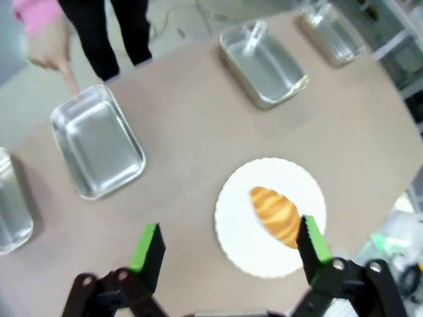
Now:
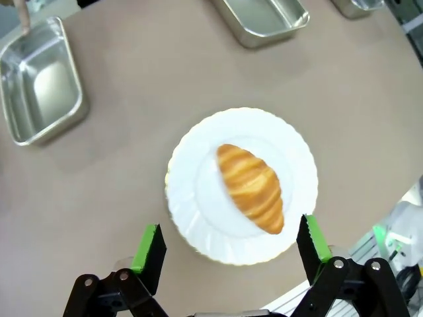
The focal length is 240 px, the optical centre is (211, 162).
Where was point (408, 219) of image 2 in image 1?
[402, 225]
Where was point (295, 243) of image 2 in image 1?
hidden
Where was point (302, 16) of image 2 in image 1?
[302, 79]
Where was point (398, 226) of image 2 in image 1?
[393, 232]
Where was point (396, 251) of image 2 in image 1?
[395, 253]
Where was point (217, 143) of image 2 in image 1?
[250, 186]
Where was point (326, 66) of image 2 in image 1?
[322, 114]
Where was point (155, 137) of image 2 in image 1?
[202, 186]
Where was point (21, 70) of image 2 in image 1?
[69, 131]
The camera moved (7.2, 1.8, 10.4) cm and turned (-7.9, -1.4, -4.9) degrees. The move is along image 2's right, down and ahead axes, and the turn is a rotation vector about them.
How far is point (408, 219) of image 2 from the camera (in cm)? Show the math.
In image 1: (402, 225)
Lens distortion: too large to triangulate
Estimated depth ≈ 48.4 cm
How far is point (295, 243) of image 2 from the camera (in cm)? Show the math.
In image 1: hidden, so can't triangulate
Estimated depth ≈ 35.2 cm
